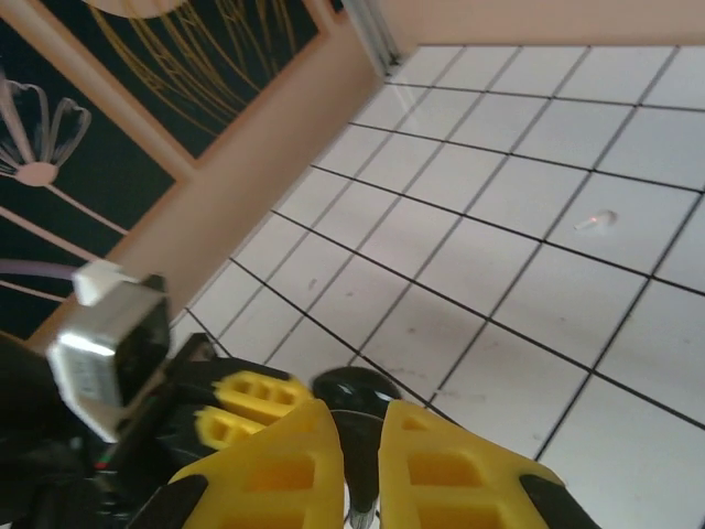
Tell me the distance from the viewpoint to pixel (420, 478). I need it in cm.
Depth: 6.9cm.

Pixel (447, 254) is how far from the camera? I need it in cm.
Roughly 48.7cm.

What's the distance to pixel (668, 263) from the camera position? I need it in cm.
Depth: 37.1cm.

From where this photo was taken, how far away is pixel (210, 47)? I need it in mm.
Around 634mm.

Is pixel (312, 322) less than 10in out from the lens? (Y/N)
N

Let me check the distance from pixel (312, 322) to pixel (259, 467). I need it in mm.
roughly 458mm

